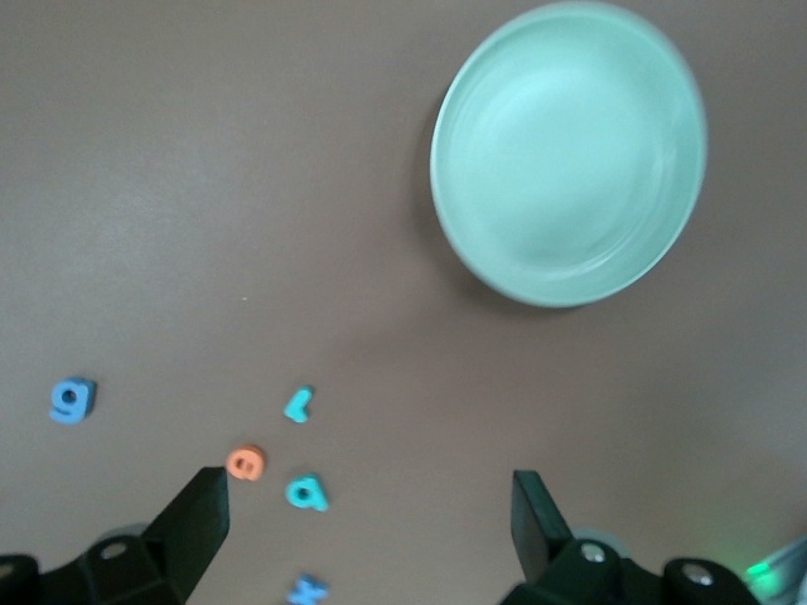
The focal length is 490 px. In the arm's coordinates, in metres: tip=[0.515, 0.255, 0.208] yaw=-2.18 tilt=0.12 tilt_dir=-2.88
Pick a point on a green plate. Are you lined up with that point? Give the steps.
Green plate: pixel (570, 139)
Where the gripper would land: (364, 330)
Gap right in the picture ≈ 0.152 m
Gap up in the picture ≈ 0.138 m
Picture right, in the arm's axes = (cos(yaw), sin(yaw)) = (cos(-2.18), sin(-2.18)) = (-0.572, -0.820)
Picture up, in the arm's axes = (-sin(yaw), cos(yaw)) = (0.820, -0.572)
Move = gap right × picture right + gap up × picture up = 0.152 × (-0.572, -0.820) + 0.138 × (0.820, -0.572) = (0.026, -0.204) m
New position = tip + move = (0.515, 0.255) + (0.026, -0.204) = (0.541, 0.051) m
Length of the move = √(0.026² + (-0.204)²) = 0.206 m
Lined up (within 0.02 m)? 0.206 ≥ 0.02, so no
